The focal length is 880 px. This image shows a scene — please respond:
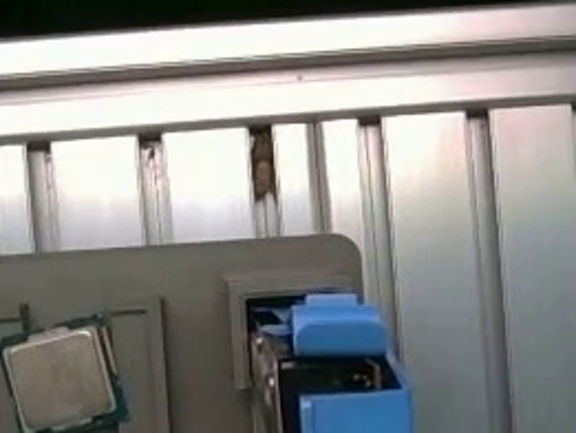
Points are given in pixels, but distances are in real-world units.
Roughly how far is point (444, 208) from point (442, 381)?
63 millimetres

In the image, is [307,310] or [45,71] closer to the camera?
[307,310]

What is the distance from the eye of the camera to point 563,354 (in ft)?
1.045

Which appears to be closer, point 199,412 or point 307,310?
point 307,310

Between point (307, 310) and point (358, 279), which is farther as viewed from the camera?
point (358, 279)

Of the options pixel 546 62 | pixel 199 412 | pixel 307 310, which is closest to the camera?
pixel 307 310

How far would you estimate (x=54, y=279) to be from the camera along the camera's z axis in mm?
302

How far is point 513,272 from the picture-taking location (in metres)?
0.319

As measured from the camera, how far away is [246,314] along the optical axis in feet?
0.963

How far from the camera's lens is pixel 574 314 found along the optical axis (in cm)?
31.9

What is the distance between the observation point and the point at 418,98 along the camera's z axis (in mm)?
321

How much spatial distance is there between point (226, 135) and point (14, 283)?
0.297ft

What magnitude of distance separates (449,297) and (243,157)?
0.296ft

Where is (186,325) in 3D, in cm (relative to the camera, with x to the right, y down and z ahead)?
(-3.6, 3.8, 30.4)

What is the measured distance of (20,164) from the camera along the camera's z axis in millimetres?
313

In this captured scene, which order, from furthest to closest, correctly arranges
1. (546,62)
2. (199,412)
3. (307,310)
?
(546,62) → (199,412) → (307,310)

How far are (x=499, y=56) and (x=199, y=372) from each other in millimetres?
158

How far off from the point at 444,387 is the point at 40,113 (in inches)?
6.93

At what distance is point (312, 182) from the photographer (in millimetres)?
318

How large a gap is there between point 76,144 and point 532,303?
17.5cm

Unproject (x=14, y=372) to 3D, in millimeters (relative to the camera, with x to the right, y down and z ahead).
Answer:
(-92, 52, 289)

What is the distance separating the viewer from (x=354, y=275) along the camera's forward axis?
0.310 m

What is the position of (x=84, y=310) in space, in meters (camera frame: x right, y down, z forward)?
(-0.070, 0.032, 0.299)
